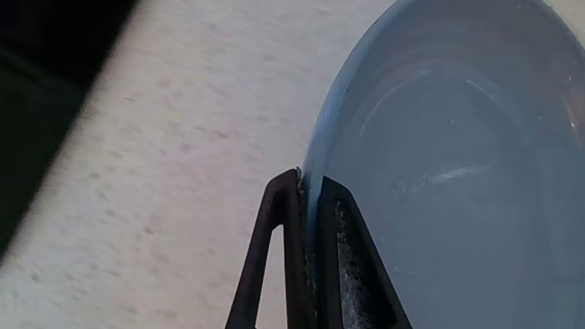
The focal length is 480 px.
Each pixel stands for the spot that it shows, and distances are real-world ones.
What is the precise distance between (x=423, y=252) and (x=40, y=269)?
6.65 inches

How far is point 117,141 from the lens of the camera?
0.719ft

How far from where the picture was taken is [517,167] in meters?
0.215

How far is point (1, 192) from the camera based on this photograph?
20.1 centimetres

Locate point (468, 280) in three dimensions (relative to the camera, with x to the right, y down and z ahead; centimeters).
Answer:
(7.2, 4.8, 19.9)

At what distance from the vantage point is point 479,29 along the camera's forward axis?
196mm

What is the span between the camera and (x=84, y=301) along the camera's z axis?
212mm

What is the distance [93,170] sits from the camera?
21.6 centimetres

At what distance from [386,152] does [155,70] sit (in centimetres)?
11.6

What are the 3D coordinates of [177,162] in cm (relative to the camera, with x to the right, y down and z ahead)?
(-5.5, -0.1, 22.6)

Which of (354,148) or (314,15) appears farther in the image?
(314,15)

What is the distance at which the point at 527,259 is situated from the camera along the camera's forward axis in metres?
0.215

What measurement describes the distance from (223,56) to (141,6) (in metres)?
0.044

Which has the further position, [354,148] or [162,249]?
[162,249]

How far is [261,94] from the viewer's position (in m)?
0.237

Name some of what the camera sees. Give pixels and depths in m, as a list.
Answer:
- light blue plate (483, 233): 0.205 m

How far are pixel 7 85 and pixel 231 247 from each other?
124 millimetres

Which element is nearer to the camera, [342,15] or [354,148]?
[354,148]
